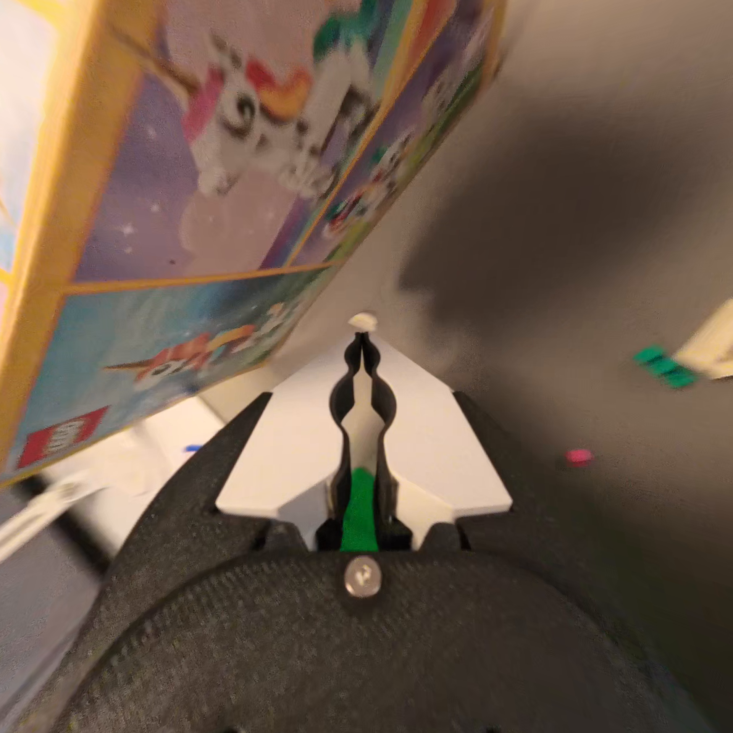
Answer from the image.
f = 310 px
what's the real distance the spot at (375, 159) to the spot at (525, 197)
Report lengths in inches.
Answer:
Approx. 3.3 inches.
what's the real distance the spot at (158, 508) to the spot at (244, 481)
Report lengths in inches.
Answer:
Approx. 0.7 inches.
what's the real distance the spot at (262, 173) to the spot at (430, 259)
Report lengths in inches.
Answer:
Approx. 4.4 inches.
Depth estimate for the spot at (158, 508), please. Report lengths in inches.
Answer:
Approx. 2.5 inches.
the spot at (525, 197) further than 4 inches from cam
Write 1 for yes and 0 for no.
Answer:
1
the spot at (582, 506) or the spot at (244, 481) nearer to camera
Answer:
The spot at (244, 481).
